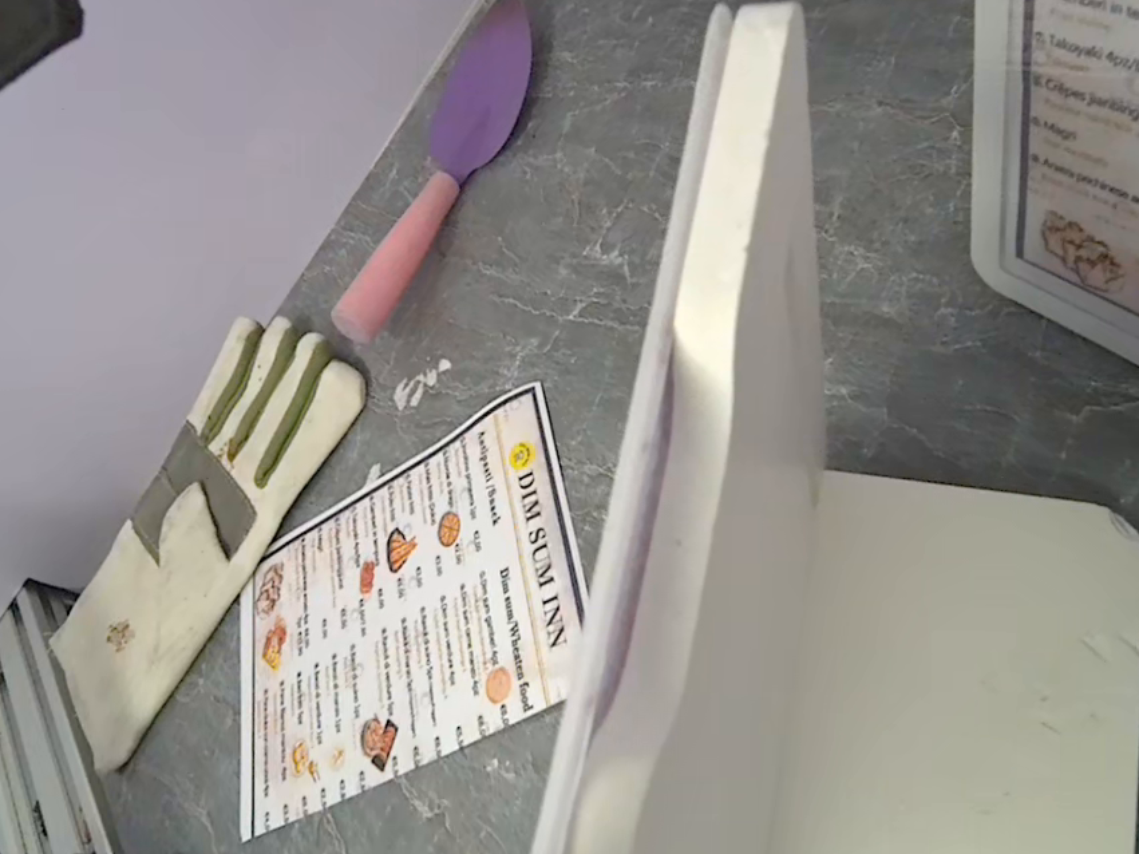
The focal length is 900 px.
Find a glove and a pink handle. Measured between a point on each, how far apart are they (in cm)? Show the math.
Glove: at (276, 408), depth: about 51.2 cm
Pink handle: at (400, 252), depth: about 48.0 cm
Offset in the image plane: about 10.7 cm
Depth offset = 51.2 - 48.0 = 3.2 cm
Total distance = sqrt(offset in the image plane^2 + depth offset^2) = sqrt(10.7^2 + 3.2^2) = 11.2 cm
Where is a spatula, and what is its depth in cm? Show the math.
Location: (490, 74)
Opposite edges: (365, 342), (525, 6)
Size in pixels = sqrt((525 - 365)^2 + (342 - 6)^2) = 372 px
Physical size: about 20.3 cm
Depth = focal length * physical size / size in pixels = 900 * 20.3 / 372 = 49.1 cm
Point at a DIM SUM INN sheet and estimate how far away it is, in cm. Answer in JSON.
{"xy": [410, 615], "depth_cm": 41.5}
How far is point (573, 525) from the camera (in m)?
0.379
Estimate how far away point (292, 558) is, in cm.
47.8
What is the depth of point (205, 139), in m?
0.553
